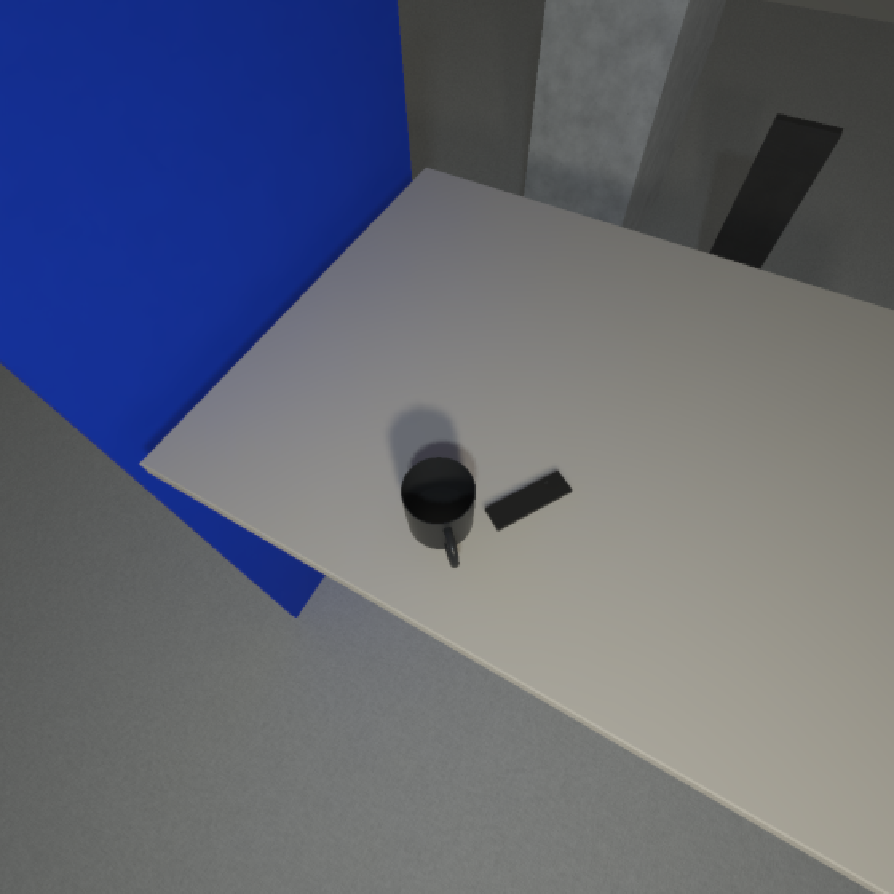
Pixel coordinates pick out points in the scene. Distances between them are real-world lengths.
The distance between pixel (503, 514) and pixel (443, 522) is 7.3 cm.
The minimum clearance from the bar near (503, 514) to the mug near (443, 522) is 1.4 cm.
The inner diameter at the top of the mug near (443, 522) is 8.0 cm.
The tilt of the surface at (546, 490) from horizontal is 1°.
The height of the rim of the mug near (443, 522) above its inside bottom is 7.0 cm.
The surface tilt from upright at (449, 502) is 90°.
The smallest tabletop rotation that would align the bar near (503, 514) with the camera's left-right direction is 29°.
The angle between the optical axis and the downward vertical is 31°.
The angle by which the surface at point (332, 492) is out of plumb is 90°.
